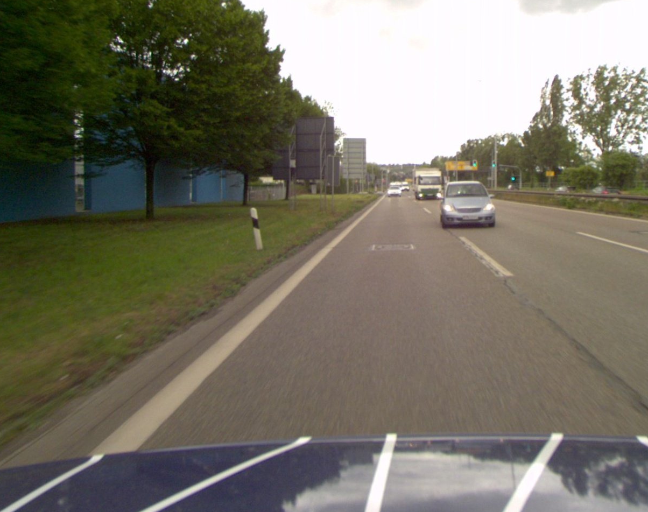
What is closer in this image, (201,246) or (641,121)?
(201,246)

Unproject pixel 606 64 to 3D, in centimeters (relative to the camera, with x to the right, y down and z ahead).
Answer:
(4185, -2806, 6423)

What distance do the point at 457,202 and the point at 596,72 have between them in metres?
63.6

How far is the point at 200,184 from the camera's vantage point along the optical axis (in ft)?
128

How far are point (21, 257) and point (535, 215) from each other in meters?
18.3

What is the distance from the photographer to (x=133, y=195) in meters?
29.8

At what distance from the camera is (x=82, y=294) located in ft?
27.1

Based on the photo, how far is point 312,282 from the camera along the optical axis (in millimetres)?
8785

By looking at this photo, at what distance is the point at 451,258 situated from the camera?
10284 mm

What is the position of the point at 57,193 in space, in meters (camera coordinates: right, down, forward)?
(-11.63, -2.98, 23.61)

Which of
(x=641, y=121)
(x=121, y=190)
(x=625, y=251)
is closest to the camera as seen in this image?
(x=625, y=251)

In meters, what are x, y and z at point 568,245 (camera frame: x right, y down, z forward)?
(5.93, -0.23, 11.18)

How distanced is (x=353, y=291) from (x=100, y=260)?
20.4 feet

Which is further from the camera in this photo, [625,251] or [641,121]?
[641,121]

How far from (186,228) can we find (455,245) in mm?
10101

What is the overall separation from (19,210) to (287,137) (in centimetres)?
1100

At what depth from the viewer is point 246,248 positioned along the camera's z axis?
42.4 feet

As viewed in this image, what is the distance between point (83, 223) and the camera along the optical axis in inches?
896

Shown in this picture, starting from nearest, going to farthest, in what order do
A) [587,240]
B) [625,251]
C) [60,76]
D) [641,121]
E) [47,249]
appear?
[60,76] → [625,251] → [587,240] → [47,249] → [641,121]

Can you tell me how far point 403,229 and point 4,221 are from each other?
15.5 metres

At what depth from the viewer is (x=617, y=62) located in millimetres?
61037

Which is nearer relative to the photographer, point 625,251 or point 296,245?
point 625,251

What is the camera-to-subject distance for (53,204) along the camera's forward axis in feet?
76.7
